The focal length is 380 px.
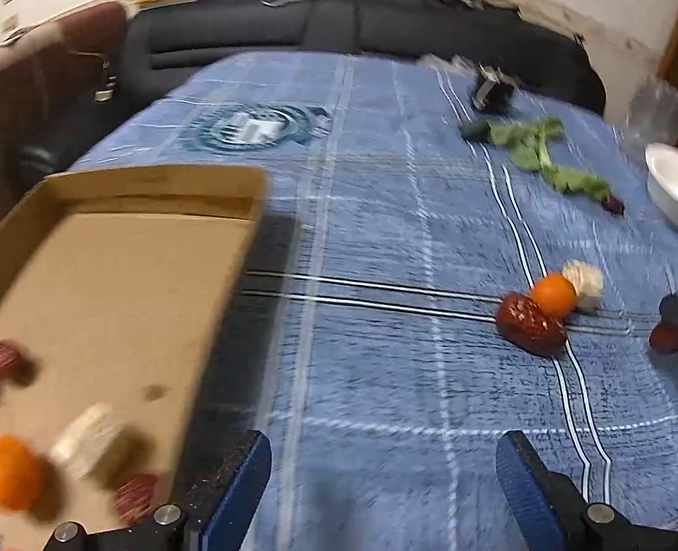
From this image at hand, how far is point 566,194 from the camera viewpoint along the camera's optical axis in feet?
1.063

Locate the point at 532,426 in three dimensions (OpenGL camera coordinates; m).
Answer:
(0.095, -0.073, -0.160)

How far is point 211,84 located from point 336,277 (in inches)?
16.09

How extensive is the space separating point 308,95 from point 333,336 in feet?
1.189

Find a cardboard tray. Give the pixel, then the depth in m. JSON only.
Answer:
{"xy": [150, 189], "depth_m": 0.248}

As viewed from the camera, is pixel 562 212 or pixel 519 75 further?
pixel 519 75

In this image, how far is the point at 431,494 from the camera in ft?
0.451

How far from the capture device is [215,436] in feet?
0.498

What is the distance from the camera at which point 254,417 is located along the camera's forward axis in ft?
0.524

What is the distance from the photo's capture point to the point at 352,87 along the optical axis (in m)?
0.476

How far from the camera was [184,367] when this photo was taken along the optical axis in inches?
6.82

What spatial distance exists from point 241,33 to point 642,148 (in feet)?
4.121

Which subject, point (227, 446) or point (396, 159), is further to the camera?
point (396, 159)

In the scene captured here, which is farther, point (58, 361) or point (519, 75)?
point (519, 75)

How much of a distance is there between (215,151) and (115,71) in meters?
1.406

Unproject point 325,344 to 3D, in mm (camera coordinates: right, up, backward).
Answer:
(-7, -34, -190)

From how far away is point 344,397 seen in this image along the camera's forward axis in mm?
170

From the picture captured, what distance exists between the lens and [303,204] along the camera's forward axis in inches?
10.72
